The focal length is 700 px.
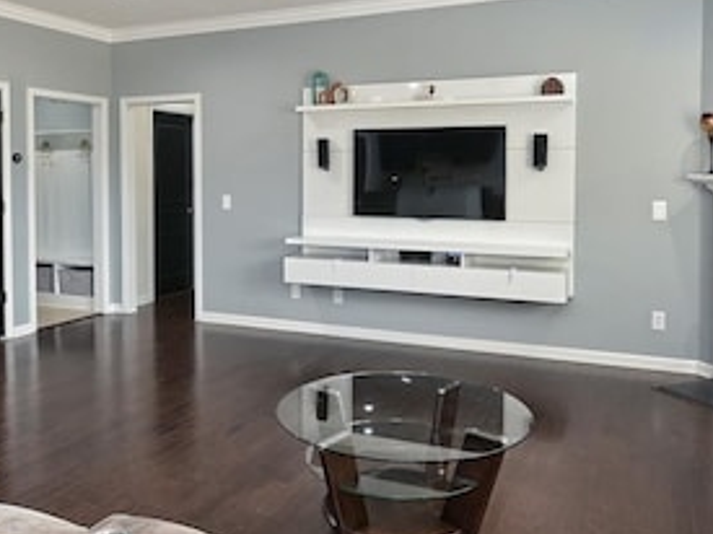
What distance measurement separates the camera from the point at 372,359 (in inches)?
207

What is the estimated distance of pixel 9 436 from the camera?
3.72m

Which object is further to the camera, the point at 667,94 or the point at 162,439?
the point at 667,94

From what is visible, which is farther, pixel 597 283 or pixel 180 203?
pixel 180 203

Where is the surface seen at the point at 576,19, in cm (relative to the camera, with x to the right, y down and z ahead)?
(155, -176, 480)

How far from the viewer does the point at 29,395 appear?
437cm

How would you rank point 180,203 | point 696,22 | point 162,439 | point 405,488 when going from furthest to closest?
point 180,203
point 696,22
point 162,439
point 405,488

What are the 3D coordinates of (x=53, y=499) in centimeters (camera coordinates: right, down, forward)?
(-129, 96, 306)

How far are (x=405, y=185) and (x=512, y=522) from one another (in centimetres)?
300

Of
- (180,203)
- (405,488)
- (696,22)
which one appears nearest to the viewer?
(405,488)

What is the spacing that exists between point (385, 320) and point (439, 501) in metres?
2.98

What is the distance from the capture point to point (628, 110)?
4.75 meters

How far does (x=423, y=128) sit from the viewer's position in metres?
5.31

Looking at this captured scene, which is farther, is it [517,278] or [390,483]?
[517,278]

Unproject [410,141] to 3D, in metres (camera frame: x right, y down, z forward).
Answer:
(0.42, -1.00, 5.35)

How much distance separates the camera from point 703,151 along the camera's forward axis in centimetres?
457

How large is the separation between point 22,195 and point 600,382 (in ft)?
15.4

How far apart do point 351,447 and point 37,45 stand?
15.6 feet

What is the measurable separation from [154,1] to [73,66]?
1.25 meters

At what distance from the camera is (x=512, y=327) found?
17.4 feet

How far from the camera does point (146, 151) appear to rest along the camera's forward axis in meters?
6.93

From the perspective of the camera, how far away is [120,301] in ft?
22.3

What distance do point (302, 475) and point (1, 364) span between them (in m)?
2.87
